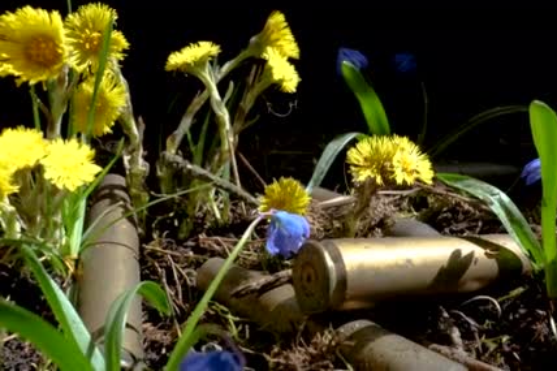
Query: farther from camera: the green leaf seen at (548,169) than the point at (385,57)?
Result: no
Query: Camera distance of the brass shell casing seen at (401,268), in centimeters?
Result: It's about 61.6 cm away.
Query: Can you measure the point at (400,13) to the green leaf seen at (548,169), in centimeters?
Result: I'd say 18.2 cm.
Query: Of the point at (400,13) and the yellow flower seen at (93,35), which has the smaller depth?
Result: The yellow flower seen at (93,35) is the nearer one.
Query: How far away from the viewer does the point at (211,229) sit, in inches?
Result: It's roughly 26.8 in from the lens.
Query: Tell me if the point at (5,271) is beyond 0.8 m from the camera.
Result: no
